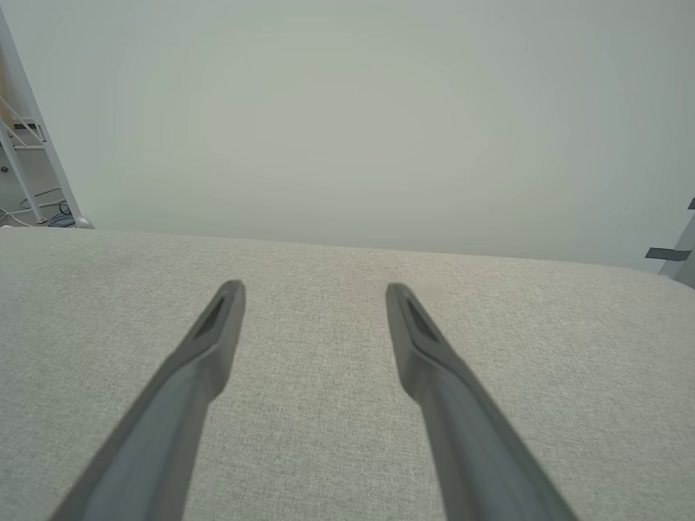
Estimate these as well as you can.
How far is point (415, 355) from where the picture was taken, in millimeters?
84
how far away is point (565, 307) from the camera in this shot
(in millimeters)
380
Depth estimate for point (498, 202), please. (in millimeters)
625
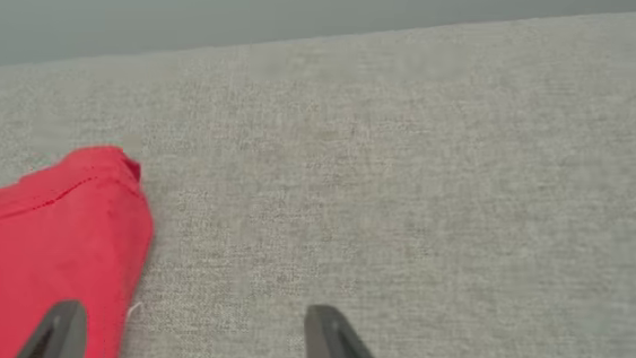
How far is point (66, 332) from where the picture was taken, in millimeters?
87
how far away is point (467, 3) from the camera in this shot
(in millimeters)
489
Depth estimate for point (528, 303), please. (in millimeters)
193
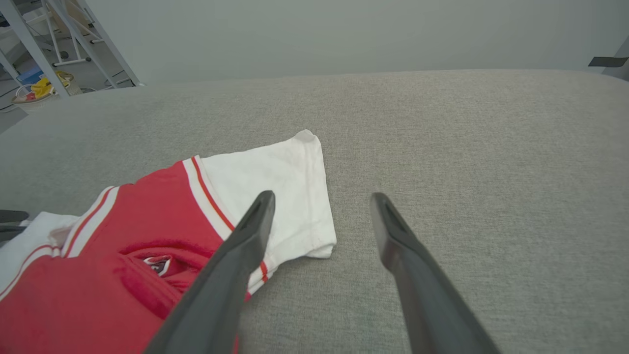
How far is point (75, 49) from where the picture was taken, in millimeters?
1858
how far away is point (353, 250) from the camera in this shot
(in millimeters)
175
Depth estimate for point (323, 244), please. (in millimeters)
166
